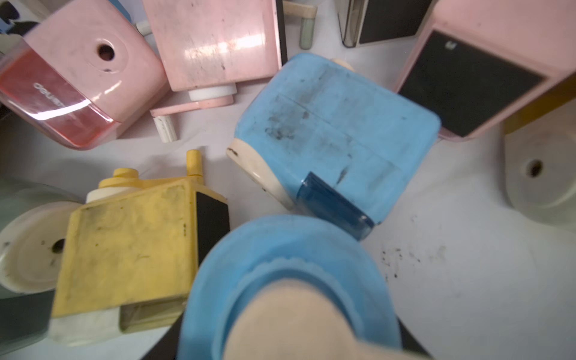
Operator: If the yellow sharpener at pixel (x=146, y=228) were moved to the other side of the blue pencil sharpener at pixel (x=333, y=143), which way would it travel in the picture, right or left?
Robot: Right.
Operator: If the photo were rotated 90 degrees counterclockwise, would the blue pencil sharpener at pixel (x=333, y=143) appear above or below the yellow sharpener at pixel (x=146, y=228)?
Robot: Above.
